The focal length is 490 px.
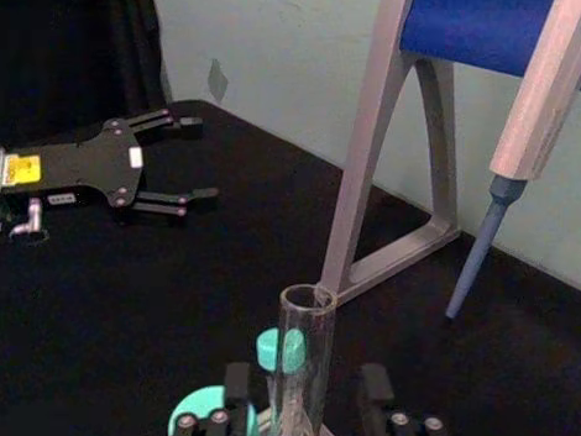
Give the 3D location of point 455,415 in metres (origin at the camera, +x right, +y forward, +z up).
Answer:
(0.109, 0.319, -0.131)

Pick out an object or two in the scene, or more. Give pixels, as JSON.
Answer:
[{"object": "tube", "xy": [302, 339]}]

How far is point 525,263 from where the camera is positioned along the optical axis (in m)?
0.447

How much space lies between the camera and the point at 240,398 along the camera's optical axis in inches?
5.61

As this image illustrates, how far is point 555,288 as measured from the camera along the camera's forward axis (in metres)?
0.418

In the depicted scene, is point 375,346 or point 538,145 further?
point 375,346

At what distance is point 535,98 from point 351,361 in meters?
0.221

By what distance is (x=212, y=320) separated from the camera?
400 mm

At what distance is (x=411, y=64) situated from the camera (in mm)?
339

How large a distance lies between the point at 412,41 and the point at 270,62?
0.386 meters

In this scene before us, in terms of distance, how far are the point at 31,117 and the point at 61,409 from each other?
70.8cm

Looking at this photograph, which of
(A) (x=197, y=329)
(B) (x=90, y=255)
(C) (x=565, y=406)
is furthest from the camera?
(B) (x=90, y=255)

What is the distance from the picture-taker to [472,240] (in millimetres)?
484

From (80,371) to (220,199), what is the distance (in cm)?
26.3

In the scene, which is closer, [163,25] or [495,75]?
[495,75]

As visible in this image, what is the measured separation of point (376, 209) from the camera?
537mm

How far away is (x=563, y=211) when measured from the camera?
0.407m

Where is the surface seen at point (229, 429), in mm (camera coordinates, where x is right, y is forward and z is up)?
(-17, 132, -58)
